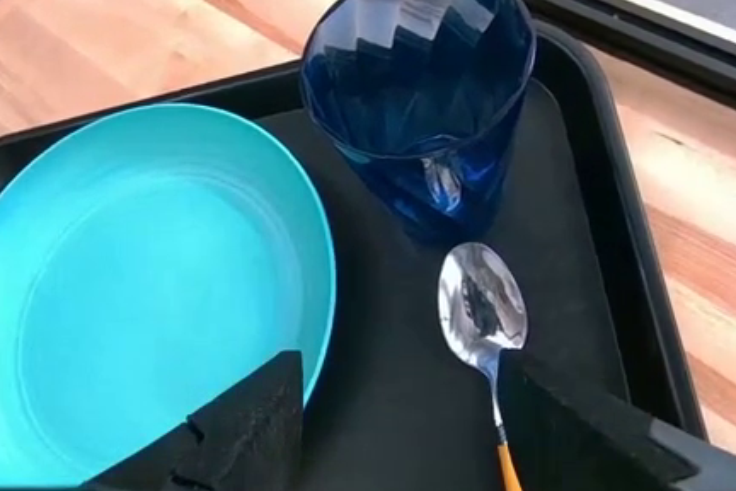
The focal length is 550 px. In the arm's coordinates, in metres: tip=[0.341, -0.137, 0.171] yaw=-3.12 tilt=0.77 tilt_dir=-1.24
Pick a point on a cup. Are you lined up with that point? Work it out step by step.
Cup: at (421, 46)
Where the gripper would land, going straight down: (478, 440)
Gap right in the picture ~ -0.004 m
Gap up in the picture ~ 0.157 m
Picture right, in the arm's axes = (cos(yaw), sin(yaw)) = (cos(-3.12), sin(-3.12)) = (-1.000, -0.022)
Picture up, in the arm's axes = (-sin(yaw), cos(yaw)) = (0.022, -1.000)
Move = gap right * picture right + gap up * picture up = -0.004 * (-1.000, -0.022) + 0.157 * (0.022, -1.000) = (0.007, -0.157) m
New position = tip + move = (0.341, -0.137) + (0.007, -0.157) = (0.348, -0.294) m
Length of the move = sqrt(0.007**2 + (-0.157)**2) = 0.157 m
Lined up (within 0.02 m)? 0.157 >= 0.02, so no
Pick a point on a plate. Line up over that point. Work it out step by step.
Plate: at (145, 270)
Where the gripper would land, going straight down: (478, 440)
Gap right in the picture ~ -0.197 m
Gap up in the picture ~ 0.107 m
Picture right, in the arm's axes = (cos(yaw), sin(yaw)) = (cos(-3.12), sin(-3.12)) = (-1.000, -0.022)
Picture up, in the arm's axes = (-sin(yaw), cos(yaw)) = (0.022, -1.000)
Move = gap right * picture right + gap up * picture up = -0.197 * (-1.000, -0.022) + 0.107 * (0.022, -1.000) = (0.199, -0.103) m
New position = tip + move = (0.341, -0.137) + (0.199, -0.103) = (0.540, -0.240) m
Length of the move = sqrt(0.199**2 + (-0.103)**2) = 0.224 m
Already lined up (within 0.02 m)? 0.224 >= 0.02, so no
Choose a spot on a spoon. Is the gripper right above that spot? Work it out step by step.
Spoon: at (483, 307)
Where the gripper would land, going straight down: (478, 440)
Gap right in the picture ~ 0.008 m
Gap up in the picture ~ 0.064 m
Picture right, in the arm's axes = (cos(yaw), sin(yaw)) = (cos(-3.12), sin(-3.12)) = (-1.000, -0.022)
Picture up, in the arm's axes = (-sin(yaw), cos(yaw)) = (0.022, -1.000)
Move = gap right * picture right + gap up * picture up = 0.008 * (-1.000, -0.022) + 0.064 * (0.022, -1.000) = (-0.007, -0.064) m
New position = tip + move = (0.341, -0.137) + (-0.007, -0.064) = (0.334, -0.201) m
Length of the move = sqrt((-0.007)**2 + (-0.064)**2) = 0.064 m
Lined up (within 0.02 m)? 0.064 >= 0.02, so no
